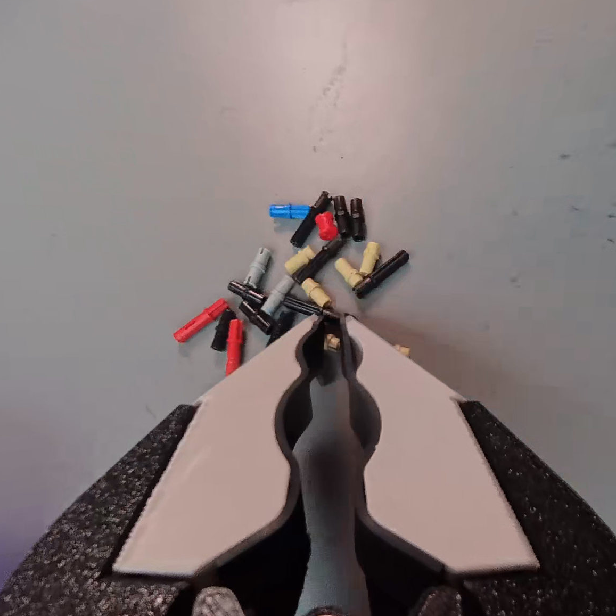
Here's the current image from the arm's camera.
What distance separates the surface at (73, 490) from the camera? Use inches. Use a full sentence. The distance from the camera to the surface at (73, 490) is 6.3 inches.
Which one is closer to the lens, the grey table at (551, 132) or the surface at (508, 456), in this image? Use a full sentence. Of the grey table at (551, 132) and the surface at (508, 456), the one in front from the camera's view is the surface at (508, 456).
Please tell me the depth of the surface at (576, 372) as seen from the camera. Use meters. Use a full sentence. The z-distance from the camera to the surface at (576, 372) is 0.131 meters.
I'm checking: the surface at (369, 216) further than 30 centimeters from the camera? Nope.
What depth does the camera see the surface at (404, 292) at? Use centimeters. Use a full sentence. The distance between the lens and the surface at (404, 292) is 15.6 centimeters.
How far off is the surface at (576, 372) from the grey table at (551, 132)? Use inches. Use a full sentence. The grey table at (551, 132) and the surface at (576, 372) sit about 3.6 inches from each other.
